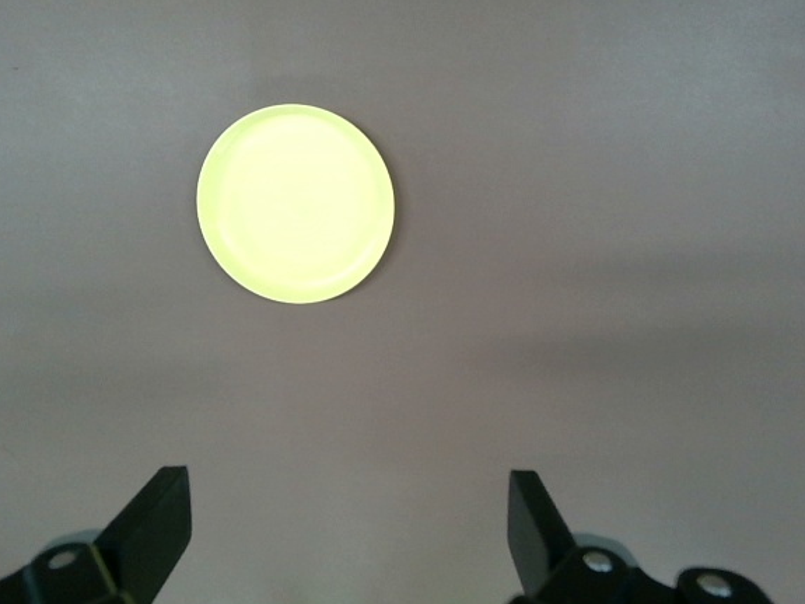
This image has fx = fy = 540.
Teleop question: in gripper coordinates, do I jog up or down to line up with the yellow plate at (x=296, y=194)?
up
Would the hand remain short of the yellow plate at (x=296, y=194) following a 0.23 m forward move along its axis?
yes
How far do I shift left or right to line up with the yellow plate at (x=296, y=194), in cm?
7.6 cm left
